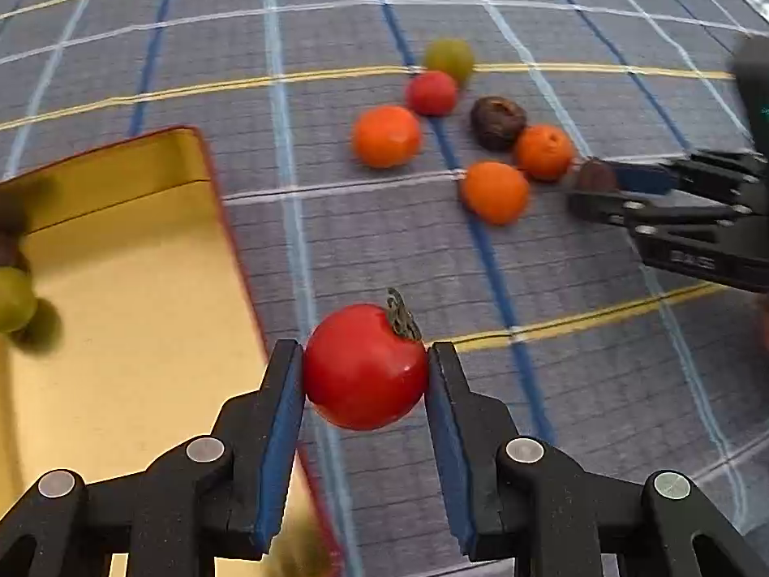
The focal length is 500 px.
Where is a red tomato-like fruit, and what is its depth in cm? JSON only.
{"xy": [366, 376], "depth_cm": 11.1}
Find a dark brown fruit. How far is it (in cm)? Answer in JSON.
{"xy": [496, 120], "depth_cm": 31.2}
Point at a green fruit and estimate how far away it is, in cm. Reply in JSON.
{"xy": [5, 292], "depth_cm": 21.2}
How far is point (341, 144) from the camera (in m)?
0.32
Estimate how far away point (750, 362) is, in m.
0.24
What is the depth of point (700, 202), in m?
0.30
